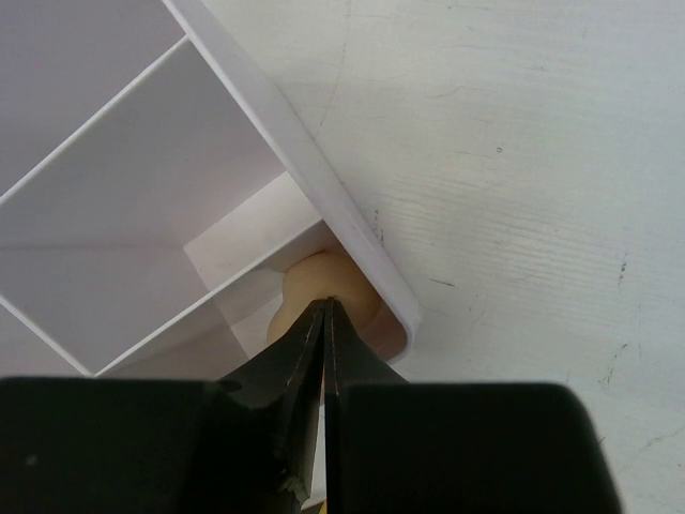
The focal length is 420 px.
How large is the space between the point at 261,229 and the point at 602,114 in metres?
0.164

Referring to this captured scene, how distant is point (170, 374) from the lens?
0.538 ft

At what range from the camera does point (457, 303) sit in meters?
0.196

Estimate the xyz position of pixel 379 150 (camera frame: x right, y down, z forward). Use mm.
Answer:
(18, -54, 201)

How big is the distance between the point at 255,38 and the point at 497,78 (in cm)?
12.2

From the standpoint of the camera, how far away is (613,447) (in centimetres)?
18.3

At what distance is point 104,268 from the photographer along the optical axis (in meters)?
0.165

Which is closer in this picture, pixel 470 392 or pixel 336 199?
pixel 470 392

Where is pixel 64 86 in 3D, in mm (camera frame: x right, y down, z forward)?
(-96, -61, 143)

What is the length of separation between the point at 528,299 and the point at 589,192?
0.053 metres

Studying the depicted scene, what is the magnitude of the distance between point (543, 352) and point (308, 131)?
15.3 centimetres

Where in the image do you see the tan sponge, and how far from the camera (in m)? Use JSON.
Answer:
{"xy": [317, 281], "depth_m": 0.145}

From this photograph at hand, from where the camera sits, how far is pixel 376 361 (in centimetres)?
9.1

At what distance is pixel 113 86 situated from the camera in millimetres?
155

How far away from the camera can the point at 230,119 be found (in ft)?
0.458

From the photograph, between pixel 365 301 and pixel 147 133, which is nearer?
pixel 147 133

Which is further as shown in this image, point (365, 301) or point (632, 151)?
point (632, 151)

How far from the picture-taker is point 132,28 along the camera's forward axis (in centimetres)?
13.9
